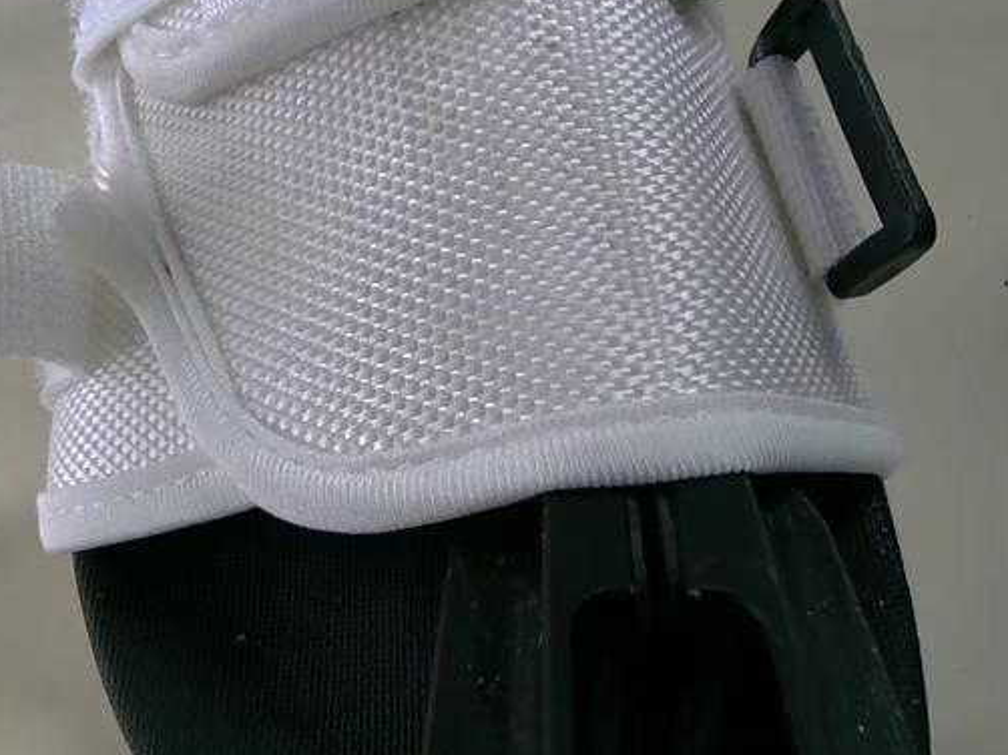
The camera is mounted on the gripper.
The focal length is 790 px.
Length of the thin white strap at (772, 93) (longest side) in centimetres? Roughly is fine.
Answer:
3 centimeters
